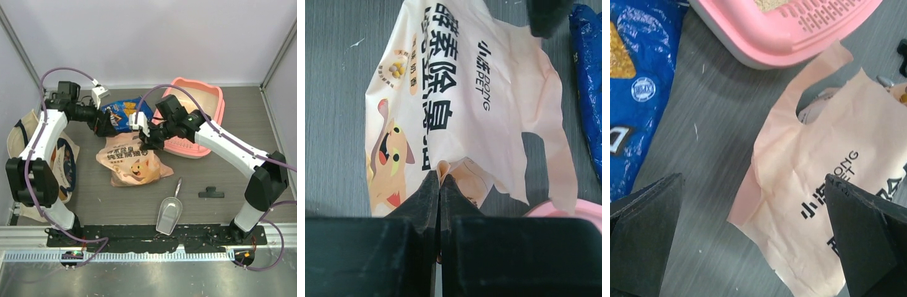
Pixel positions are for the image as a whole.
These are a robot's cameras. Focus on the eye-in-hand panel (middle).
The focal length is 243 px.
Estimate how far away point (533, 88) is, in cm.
19.9
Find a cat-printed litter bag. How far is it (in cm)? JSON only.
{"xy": [431, 92], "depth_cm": 14.9}
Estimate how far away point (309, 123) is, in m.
0.338
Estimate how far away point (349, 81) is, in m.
0.343
